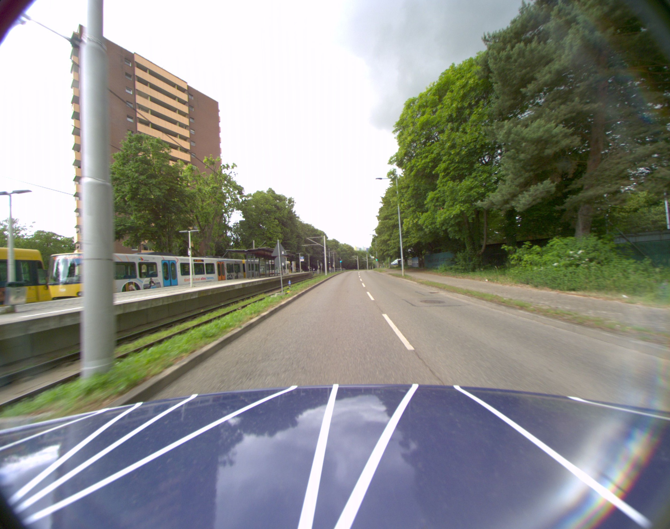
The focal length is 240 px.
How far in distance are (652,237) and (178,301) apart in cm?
2574

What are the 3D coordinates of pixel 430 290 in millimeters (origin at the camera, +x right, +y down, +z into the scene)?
(5161, 1293, 12941)

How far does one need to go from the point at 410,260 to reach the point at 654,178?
36.0 m

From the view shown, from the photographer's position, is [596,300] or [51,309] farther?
[51,309]

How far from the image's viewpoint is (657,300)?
6358 millimetres

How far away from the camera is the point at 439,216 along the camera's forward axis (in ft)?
49.9

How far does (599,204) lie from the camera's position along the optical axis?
30.5ft

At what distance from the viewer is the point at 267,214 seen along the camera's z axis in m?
51.8

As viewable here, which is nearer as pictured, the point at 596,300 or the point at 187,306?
the point at 596,300

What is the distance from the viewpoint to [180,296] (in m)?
10.8

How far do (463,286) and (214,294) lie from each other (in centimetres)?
1405

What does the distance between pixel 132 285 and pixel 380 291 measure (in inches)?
636

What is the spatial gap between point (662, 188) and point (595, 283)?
399 centimetres

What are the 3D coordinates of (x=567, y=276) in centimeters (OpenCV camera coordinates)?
(882, 37, 898)

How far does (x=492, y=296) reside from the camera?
9.29 m

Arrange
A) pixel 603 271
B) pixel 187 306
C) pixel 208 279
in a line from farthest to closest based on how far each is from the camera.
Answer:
pixel 208 279
pixel 187 306
pixel 603 271

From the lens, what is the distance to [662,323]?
5.00m

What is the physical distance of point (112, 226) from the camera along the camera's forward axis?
72.0ft

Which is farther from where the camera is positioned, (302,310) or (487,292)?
(487,292)

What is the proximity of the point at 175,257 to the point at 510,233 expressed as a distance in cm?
2701

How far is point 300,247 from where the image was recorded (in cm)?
6786

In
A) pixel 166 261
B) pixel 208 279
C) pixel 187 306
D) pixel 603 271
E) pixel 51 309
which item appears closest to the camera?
pixel 603 271

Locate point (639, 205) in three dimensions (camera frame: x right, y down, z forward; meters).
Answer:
(50.28, -10.18, 38.99)
